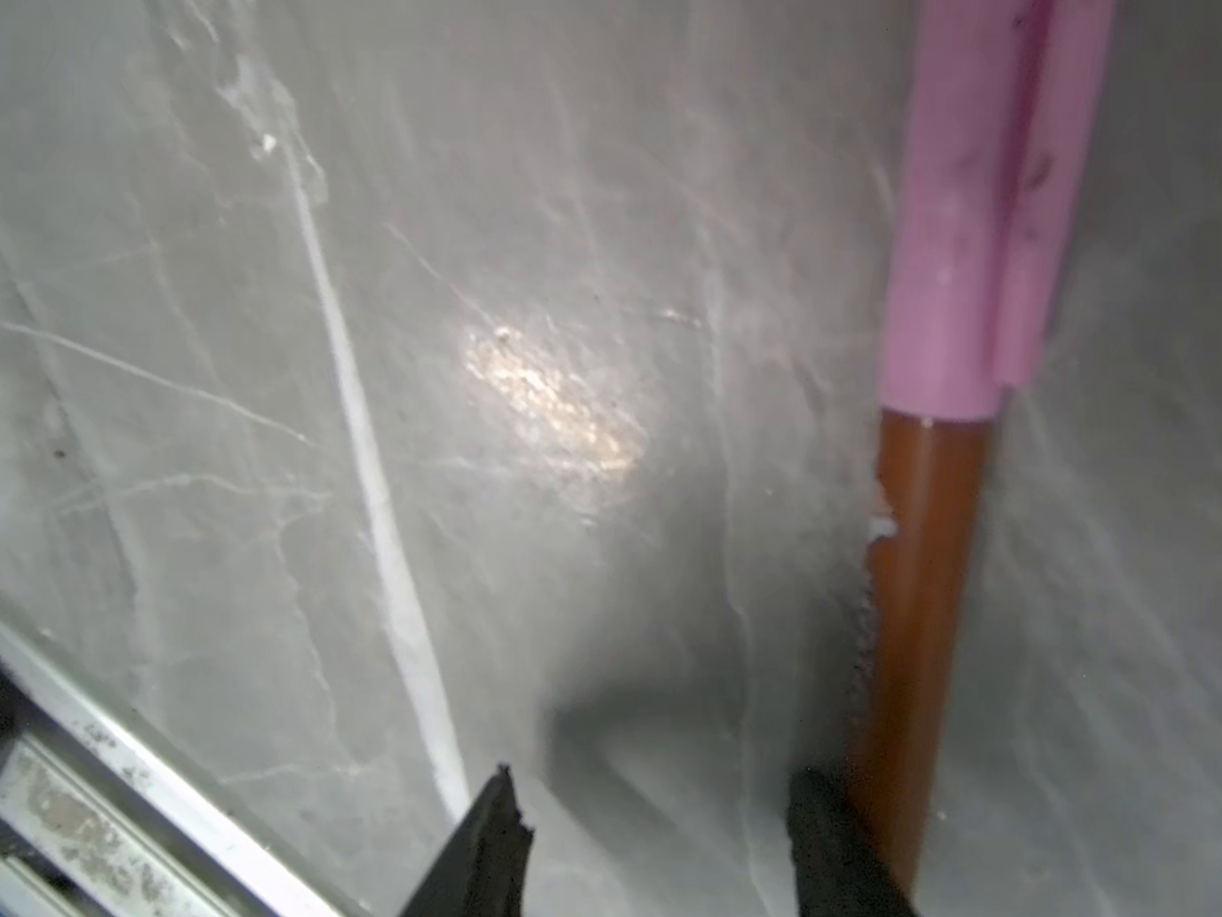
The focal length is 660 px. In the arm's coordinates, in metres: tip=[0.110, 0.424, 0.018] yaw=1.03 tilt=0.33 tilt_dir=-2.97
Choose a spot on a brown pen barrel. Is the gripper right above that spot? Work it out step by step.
Brown pen barrel: at (931, 468)
Going straight down, the gripper lands at: (651, 775)
Offset right in the picture ≈ 0.035 m
Offset up in the picture ≈ 0.049 m
Picture right, in the arm's axes = (cos(yaw), sin(yaw)) = (cos(1.03), sin(1.03)) = (0.515, 0.857)
Picture up, in the arm's axes = (-sin(yaw), cos(yaw)) = (-0.857, 0.515)
Move = offset right · picture right + offset up · picture up = 0.035 · (0.515, 0.857) + 0.049 · (-0.857, 0.515) = (-0.024, 0.055) m
Goal = tip + move = (0.110, 0.424) + (-0.024, 0.055) = (0.086, 0.479) m
Length of the move = √((-0.024)² + 0.055²) = 0.060 m
Lined up (within 0.02 m)? 0.060 ≥ 0.02, so no
